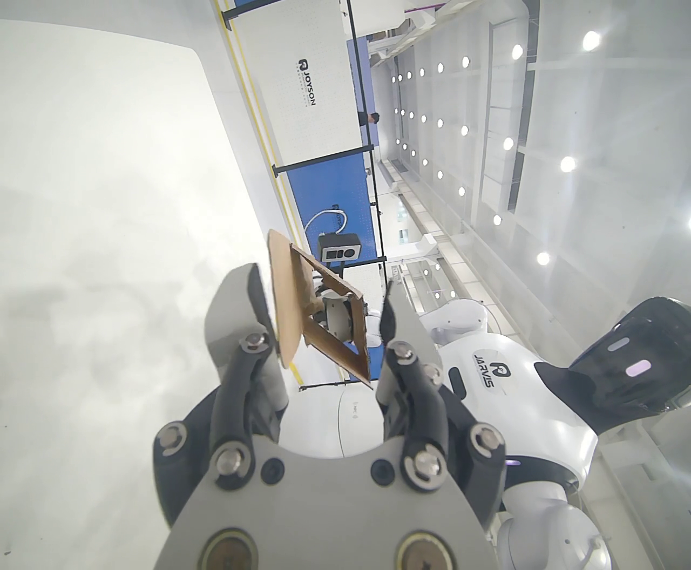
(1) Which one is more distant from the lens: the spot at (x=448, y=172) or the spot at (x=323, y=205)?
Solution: The spot at (x=448, y=172) sits farther back.
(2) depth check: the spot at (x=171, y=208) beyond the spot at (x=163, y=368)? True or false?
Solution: true
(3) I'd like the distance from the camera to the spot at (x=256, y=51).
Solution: It's roughly 2402 mm from the lens.
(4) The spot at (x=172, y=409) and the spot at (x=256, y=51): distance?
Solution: Looks like 3279 mm.
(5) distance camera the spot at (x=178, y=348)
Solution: It's 392 mm away.
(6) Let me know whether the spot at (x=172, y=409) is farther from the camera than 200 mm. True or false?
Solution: true
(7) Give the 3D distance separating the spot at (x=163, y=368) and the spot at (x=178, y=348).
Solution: Just about 41 mm.
